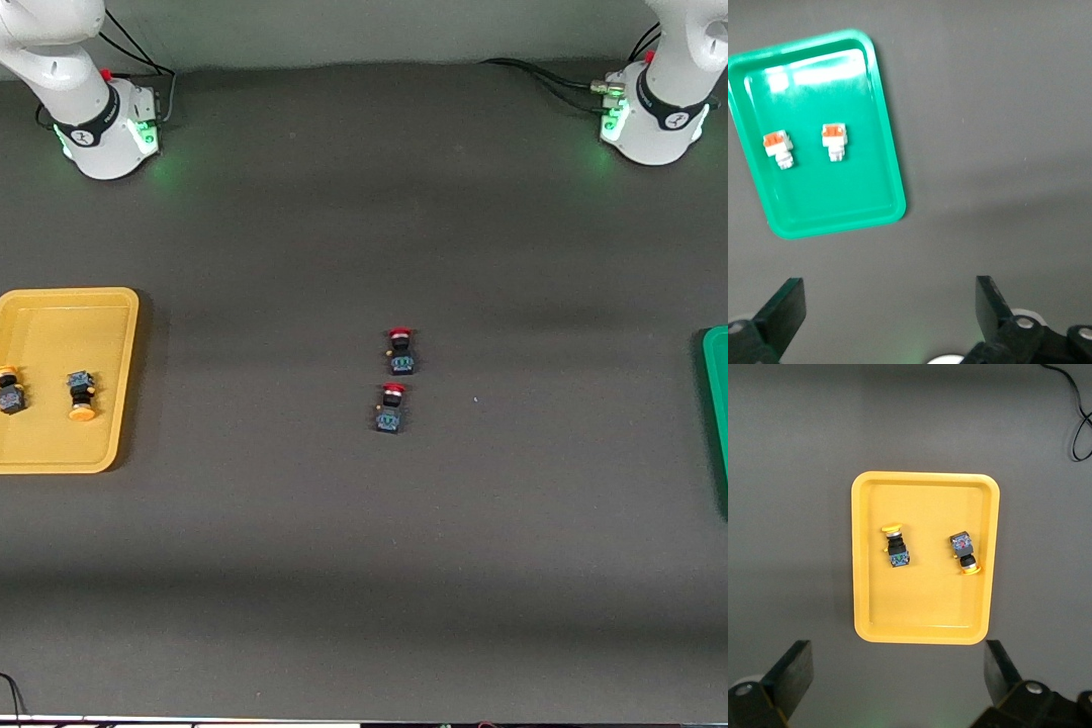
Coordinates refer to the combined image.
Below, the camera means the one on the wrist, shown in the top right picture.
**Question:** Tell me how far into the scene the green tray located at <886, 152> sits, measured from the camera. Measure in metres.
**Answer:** 0.508 m

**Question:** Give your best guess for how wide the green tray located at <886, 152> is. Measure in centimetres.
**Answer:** 26.2 cm

